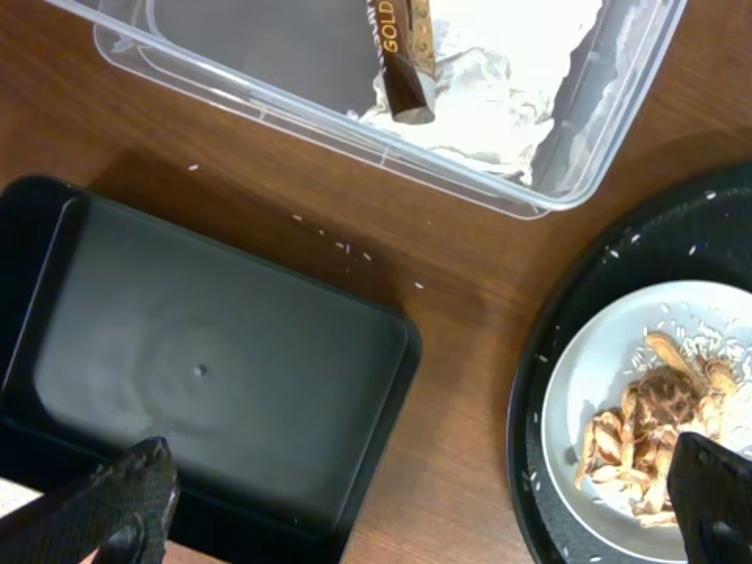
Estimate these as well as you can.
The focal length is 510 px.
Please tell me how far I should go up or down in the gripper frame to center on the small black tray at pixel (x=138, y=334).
It's 4.5 in down.

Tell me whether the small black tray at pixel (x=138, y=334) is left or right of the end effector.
Easy: left.

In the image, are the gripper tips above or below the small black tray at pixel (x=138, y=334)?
In the image, the gripper tips are below the small black tray at pixel (x=138, y=334).

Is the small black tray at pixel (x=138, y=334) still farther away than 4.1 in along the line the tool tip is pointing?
yes

